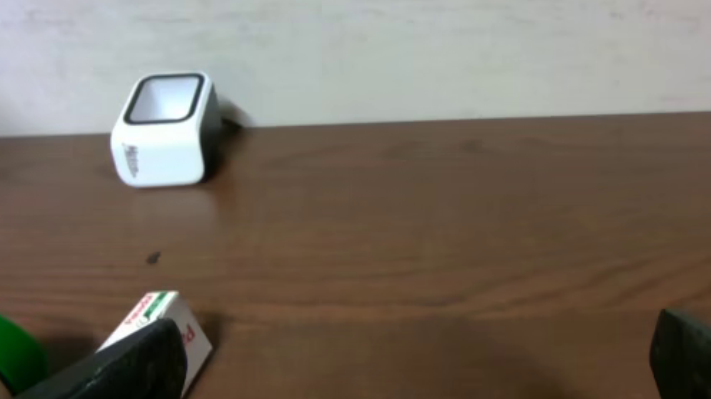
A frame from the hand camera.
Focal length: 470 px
The box at (x=160, y=303) lies to the gripper's left.
Projected onto the approach axis, the distance from the fingertips to the box at (x=160, y=303) comes to one hundred forty millimetres.
